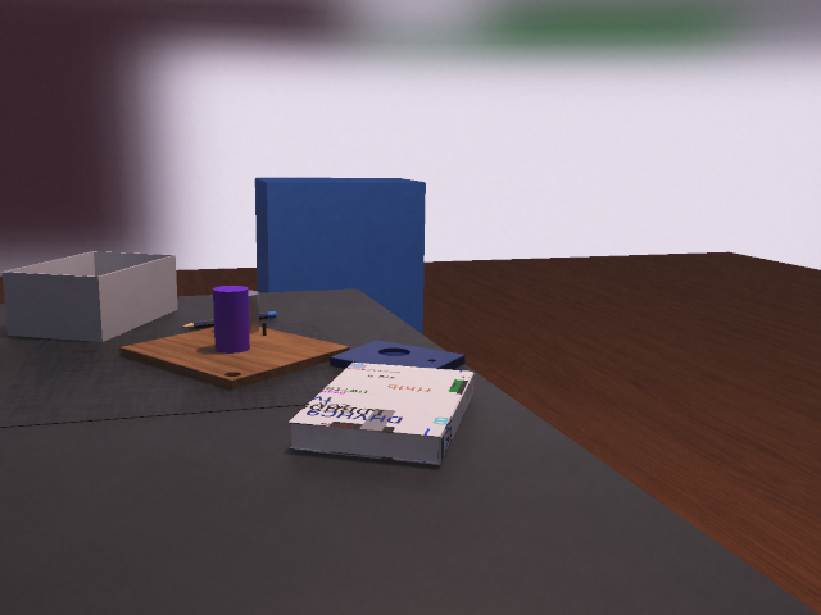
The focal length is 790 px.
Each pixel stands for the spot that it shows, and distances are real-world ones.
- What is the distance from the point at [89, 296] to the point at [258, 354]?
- 22 cm
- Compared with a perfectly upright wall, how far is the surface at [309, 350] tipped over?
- 89 deg
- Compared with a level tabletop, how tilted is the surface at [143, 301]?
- 90 deg
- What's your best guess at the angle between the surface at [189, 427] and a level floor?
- 0 deg
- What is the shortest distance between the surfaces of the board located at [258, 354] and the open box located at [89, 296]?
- 7 cm
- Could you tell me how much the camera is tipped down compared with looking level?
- 12 deg
